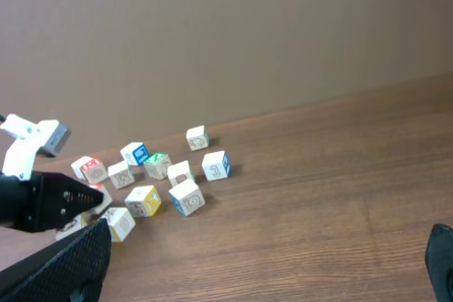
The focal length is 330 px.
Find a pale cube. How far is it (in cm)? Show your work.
Position in the image: (184, 192)
Edges: (179, 183), (194, 210)
Apparent span = √((194 − 179)² + (210 − 183)²) = 31 px
True span ≈ 3.8 cm
Depth = focal length × true span ÷ apparent span = 330 × 3.8 ÷ 31 = 40.5 cm
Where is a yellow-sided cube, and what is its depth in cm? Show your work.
Position in the image: (144, 200)
Edges: (125, 201), (160, 201)
Apparent span = 160 − 125 = 35 px
True span ≈ 4.4 cm
Depth = focal length × true span ÷ apparent span = 330 × 4.4 ÷ 35 = 41.5 cm
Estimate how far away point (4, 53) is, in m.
0.588
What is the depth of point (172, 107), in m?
0.636
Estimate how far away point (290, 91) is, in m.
0.621
